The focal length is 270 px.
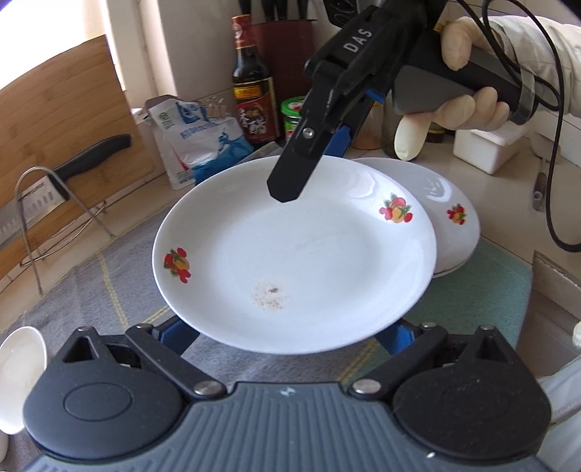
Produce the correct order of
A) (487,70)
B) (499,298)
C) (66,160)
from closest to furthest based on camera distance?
(487,70)
(499,298)
(66,160)

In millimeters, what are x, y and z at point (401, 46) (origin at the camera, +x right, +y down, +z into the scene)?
(68, -117, 120)

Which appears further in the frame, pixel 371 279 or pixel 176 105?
pixel 176 105

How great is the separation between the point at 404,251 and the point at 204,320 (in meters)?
0.119

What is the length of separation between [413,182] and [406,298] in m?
0.230

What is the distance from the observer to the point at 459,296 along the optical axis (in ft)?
0.686

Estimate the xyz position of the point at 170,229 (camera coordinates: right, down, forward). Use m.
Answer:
(-0.077, -0.009, 0.166)

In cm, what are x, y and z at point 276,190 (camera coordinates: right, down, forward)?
(-0.6, -2.8, 14.1)

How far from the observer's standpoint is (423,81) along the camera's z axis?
14.0 cm

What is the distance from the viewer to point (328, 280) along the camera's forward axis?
16.0cm

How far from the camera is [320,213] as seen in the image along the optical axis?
0.203 metres

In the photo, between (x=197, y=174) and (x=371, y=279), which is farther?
(x=197, y=174)

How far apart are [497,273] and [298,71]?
1.429 ft

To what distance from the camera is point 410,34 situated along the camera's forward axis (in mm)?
117

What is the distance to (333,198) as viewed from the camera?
0.687ft

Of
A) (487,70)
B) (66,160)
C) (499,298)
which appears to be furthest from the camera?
(66,160)

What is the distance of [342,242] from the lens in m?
0.182

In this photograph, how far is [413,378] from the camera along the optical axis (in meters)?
0.061

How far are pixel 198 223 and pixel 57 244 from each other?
351mm

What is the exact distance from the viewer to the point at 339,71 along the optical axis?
8.7 cm

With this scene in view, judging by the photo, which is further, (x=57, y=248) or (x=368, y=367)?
(x=57, y=248)

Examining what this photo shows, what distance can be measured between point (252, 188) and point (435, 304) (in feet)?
0.603

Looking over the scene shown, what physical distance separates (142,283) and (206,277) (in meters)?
0.146
